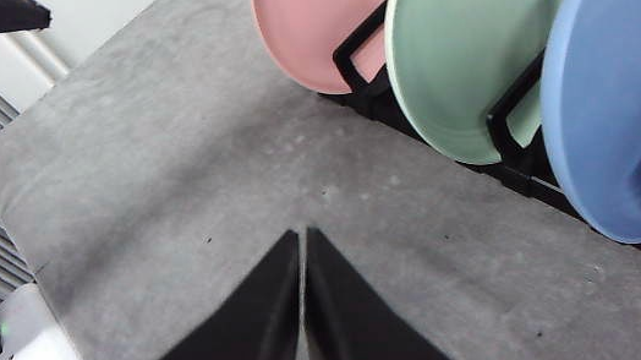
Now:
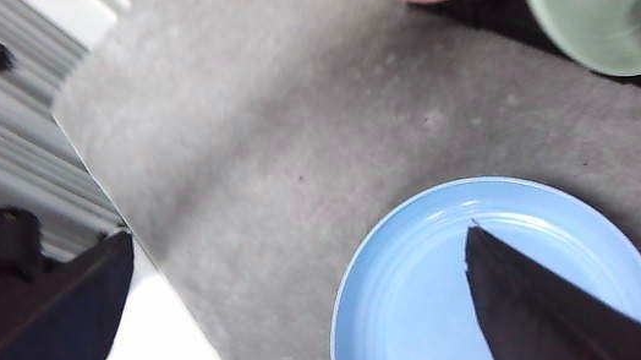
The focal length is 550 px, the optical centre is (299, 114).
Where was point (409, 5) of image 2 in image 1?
[319, 95]
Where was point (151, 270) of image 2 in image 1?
[52, 321]
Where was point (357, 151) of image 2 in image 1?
[263, 217]
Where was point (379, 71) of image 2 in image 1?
[289, 149]
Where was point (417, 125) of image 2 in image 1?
[316, 197]
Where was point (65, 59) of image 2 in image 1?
out of view
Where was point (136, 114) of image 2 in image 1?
[58, 174]
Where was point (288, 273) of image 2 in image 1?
[186, 327]
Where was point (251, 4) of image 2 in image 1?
[184, 82]
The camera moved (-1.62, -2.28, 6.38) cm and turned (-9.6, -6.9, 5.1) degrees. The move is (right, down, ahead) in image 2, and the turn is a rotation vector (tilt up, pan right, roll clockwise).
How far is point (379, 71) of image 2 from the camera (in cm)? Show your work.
Same point in image 1: (289, 149)
Lens distortion: small
Corrected for the turn = (289, 149) rotated by (9.6, 6.9, -5.1) degrees = (355, 54)
Disparity in x = 355 − 379 = -24 px
Pixels from centre = 355 − 299 = 56 px
Depth = (focal length × move right − pixels from centre × move ahead) ÷ disparity = (550 × (-1.62) − 56 × 6.38) ÷ (-24) = (-891 − 357.28) ÷ (-24) = -1248.28 ÷ (-24) = 52.0 cm
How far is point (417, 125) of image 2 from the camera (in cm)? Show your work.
Same point in image 1: (316, 197)
Lens distortion: small
Corrected for the turn = (316, 197) rotated by (9.6, 6.9, -5.1) degrees = (386, 100)
Disparity in x = 386 − 417 = -31 px
Pixels from centre = 386 − 299 = 87 px
Depth = (focal length × move right − pixels from centre × move ahead) ÷ disparity = (550 × (-1.62) − 87 × 6.38) ÷ (-31) = (-891 − 555.06) ÷ (-31) = -1446.06 ÷ (-31) = 46.6 cm
